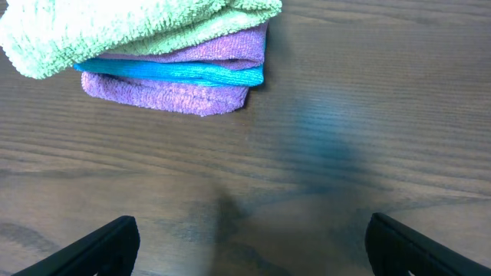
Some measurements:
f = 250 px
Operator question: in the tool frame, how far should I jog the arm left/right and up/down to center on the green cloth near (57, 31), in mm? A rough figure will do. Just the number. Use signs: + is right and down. -104, -65
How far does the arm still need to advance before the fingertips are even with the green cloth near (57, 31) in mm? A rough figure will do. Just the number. 77
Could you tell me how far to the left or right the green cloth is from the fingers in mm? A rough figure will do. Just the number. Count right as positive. -104
